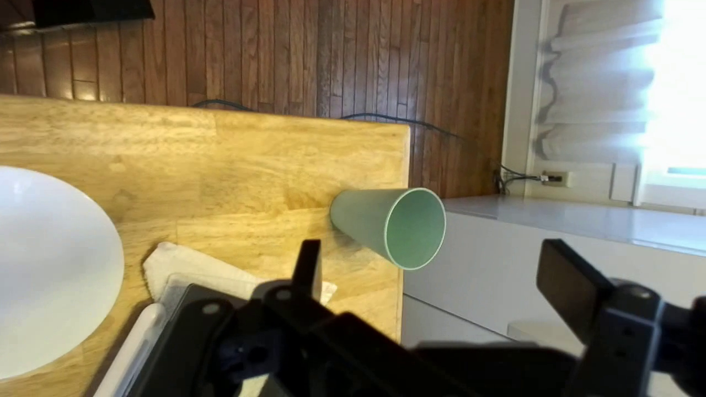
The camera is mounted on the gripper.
Input: What's the distance from my viewpoint to point (597, 21)?
Output: Maybe 1.95 metres.
Input: What's the distance from my viewpoint to point (623, 95)?
Output: Maybe 1.87 metres.
Input: What's the distance from my viewpoint to point (691, 88)?
Output: Maybe 1.69 metres.
Input: What's the distance from my viewpoint to point (588, 47)?
Output: Maybe 1.98 metres.
